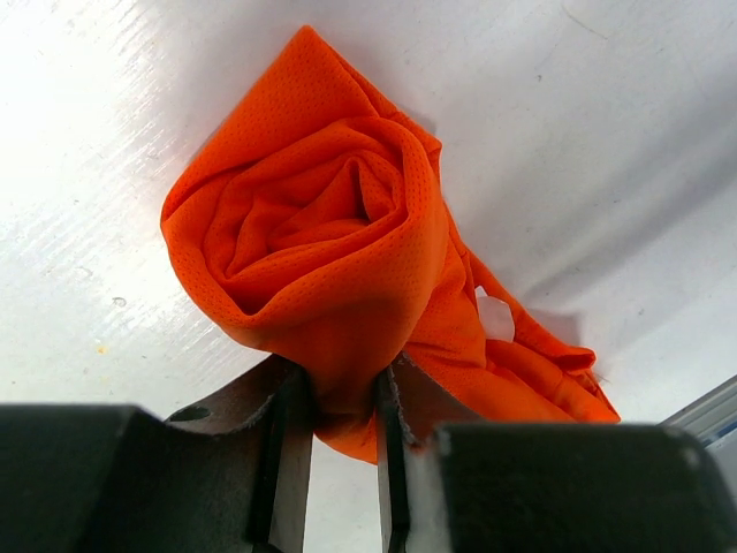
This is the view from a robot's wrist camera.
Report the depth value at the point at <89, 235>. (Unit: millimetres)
129
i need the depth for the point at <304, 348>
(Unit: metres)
0.113
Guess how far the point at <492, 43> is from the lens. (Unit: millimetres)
130
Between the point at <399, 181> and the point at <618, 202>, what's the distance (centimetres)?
11.6
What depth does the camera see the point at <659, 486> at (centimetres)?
3.1
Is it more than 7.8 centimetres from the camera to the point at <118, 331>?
Yes.
